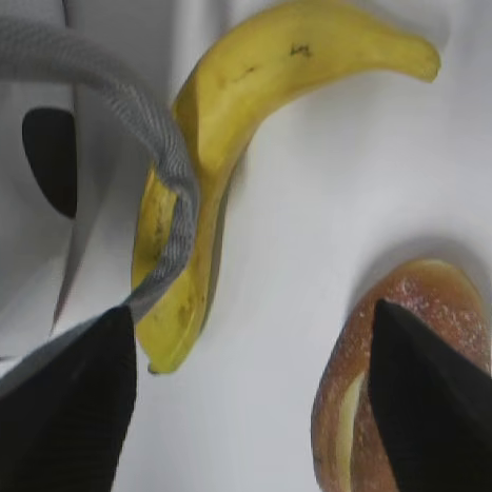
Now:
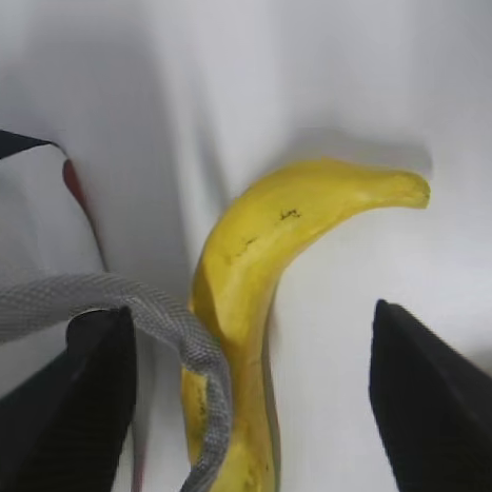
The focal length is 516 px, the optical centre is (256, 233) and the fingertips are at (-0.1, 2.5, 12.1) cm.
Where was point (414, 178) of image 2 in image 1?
[430, 47]
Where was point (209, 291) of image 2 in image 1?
[195, 110]
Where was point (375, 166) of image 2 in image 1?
[396, 26]
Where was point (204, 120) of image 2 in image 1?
out of view
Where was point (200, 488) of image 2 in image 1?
[152, 294]
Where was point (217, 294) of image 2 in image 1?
[202, 117]
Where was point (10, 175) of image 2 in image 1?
out of view
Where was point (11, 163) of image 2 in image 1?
out of view
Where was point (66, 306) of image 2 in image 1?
[68, 65]
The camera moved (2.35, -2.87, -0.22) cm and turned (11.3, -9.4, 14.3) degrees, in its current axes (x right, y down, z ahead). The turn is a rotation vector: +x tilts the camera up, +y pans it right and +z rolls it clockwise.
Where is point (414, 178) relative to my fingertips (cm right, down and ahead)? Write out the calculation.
In image 1: (430, 47)
Lens distortion: small
Corrected for the turn = (430, 47) rotated by (-11.3, 9.4, -14.3) degrees = (476, 100)
Shift in y = 100 - 178 = -78 px
Pixels from centre = 100 - 233 = -133 px
Depth = (focal length · move down - pixels from centre · move ahead) / shift = (516 · (-2.87) - (-133) · (-0.22)) / (-78) = (-1480.92 - 29.26) / (-78) = -1510.18 / (-78) = 19.4 cm
Right of the camera = (x - centre x) · depth / focal length = (414 - 256) · 19.4 / 516 = 5.9 cm
Down from the camera = (y - centre y) · depth / focal length = (178 - 233) · 19.4 / 516 = -2.1 cm
Offset = (right, down, depth) - fingertips = (5.9, -2.1, 19.4) - (-0.1, 2.5, 12.1) = (6.0, -4.6, 7.3) cm
Is that point where the fingertips would close? no
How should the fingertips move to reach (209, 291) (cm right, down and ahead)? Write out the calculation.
In image 1: (195, 110)
Lens distortion: small
Corrected for the turn = (195, 110) rotated by (-11.3, 9.4, -14.3) degrees = (265, 222)
Shift in y = 222 - 291 = -69 px
Pixels from centre = 222 - 233 = -11 px
Depth = (focal length · move down - pixels from centre · move ahead) / shift = (516 · (-2.87) - (-11) · (-0.22)) / (-69) = (-1480.92 - 2.42) / (-69) = -1483.34 / (-69) = 21.5 cm
Right of the camera = (x - centre x) · depth / focal length = (209 - 256) · 21.5 / 516 = -2.0 cm
Down from the camera = (y - centre y) · depth / focal length = (291 - 233) · 21.5 / 516 = 2.4 cm
Offset = (right, down, depth) - fingertips = (-2.0, 2.4, 21.5) - (-0.1, 2.5, 12.1) = (-1.9, -0.1, 9.4) cm
Is that point where the fingertips would close? no
